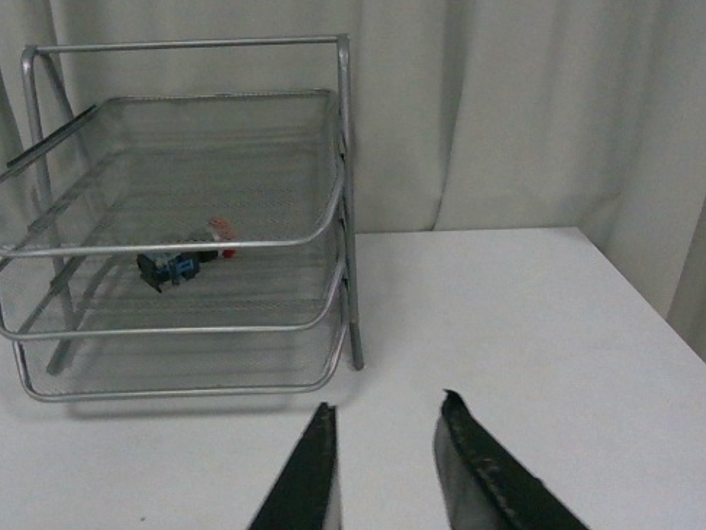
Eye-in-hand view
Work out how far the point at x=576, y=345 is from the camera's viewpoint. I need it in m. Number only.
0.545

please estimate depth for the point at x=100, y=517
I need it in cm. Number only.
37.2

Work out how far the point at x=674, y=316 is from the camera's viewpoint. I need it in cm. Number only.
77.9

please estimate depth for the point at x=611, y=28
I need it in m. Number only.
0.627

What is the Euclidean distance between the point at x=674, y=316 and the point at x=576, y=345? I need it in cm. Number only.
31.8

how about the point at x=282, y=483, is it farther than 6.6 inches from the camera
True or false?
False

